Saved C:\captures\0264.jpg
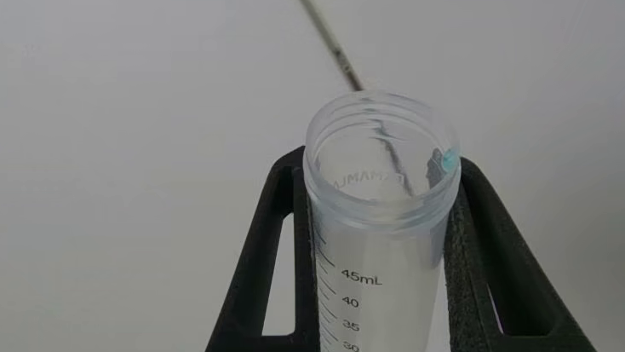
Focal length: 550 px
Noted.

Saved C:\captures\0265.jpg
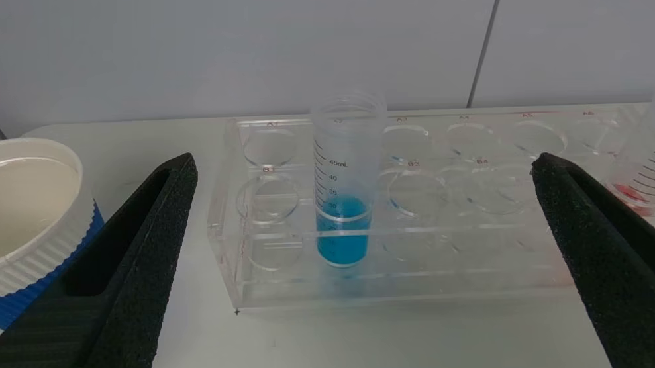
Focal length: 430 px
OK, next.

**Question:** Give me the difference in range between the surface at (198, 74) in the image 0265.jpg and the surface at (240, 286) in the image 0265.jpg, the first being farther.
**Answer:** 78 millimeters

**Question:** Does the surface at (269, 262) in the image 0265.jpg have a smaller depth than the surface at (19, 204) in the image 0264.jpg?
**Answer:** Yes

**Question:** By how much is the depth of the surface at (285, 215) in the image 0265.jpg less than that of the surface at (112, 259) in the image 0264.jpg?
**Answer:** 67 millimeters

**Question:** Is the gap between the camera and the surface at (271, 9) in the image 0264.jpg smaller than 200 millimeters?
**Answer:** No

